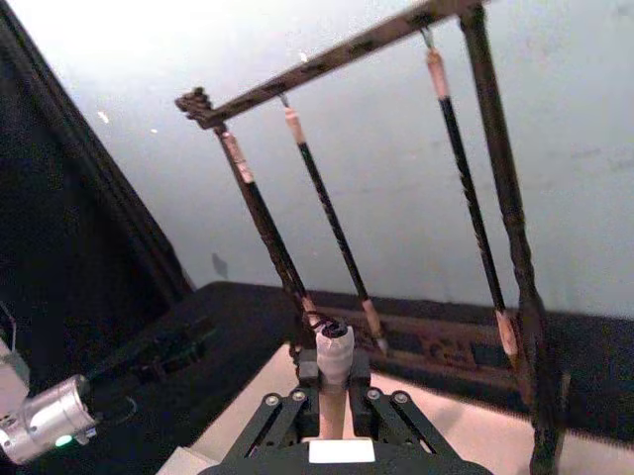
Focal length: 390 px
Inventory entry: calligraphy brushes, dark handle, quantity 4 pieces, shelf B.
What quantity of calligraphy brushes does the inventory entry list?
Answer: The entry lists 4 pieces.
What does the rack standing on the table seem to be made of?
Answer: It seems to be made of dark, carved wood.
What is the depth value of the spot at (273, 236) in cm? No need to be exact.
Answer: ~40 centimeters.
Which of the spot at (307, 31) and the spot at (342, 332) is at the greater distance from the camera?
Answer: The spot at (307, 31).
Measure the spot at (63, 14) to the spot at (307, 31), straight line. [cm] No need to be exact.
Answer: ~60 centimeters.
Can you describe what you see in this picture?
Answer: Your black gripper is holding a pale-tipped object in front of a dark carved rack with brushes hanging from it, against a pale wall with dark fabric on the left.
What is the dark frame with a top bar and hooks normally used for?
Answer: Hanging calligraphy brushes.
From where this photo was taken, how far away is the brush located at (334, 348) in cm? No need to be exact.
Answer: ~14 centimeters.
